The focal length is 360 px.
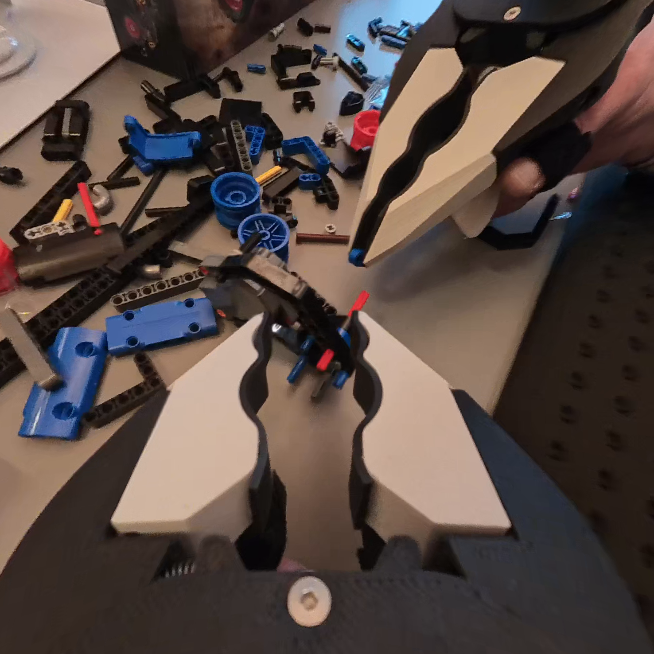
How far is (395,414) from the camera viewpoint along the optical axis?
0.085 meters

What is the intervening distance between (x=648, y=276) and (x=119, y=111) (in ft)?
1.269

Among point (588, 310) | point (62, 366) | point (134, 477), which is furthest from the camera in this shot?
point (588, 310)

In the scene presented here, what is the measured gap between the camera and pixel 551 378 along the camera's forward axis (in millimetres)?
192

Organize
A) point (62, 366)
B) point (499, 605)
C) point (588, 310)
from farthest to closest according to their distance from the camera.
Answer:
point (588, 310) → point (62, 366) → point (499, 605)

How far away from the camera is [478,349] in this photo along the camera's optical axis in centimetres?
21.7

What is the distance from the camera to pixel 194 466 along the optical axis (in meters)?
0.070

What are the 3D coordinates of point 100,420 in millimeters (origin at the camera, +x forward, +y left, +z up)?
(163, 108, -46)

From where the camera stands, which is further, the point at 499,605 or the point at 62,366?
the point at 62,366

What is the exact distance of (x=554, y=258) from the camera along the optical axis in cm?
25.8

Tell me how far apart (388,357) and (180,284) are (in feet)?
0.475

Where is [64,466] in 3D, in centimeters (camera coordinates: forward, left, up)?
(15.6, 12.2, -6.6)

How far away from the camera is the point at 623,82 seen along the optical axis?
0.556 ft

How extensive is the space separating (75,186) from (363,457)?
0.265 m

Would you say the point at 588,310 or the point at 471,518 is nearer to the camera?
the point at 471,518

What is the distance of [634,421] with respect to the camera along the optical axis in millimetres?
183

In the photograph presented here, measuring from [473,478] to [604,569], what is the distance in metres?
0.022

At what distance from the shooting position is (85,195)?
23.0cm

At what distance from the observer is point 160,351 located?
0.625 ft

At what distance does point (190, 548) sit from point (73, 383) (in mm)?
145

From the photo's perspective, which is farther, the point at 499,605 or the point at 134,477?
the point at 134,477

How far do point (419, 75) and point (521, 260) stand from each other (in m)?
0.140

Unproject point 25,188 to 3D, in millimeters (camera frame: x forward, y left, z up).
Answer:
(234, 198, 89)
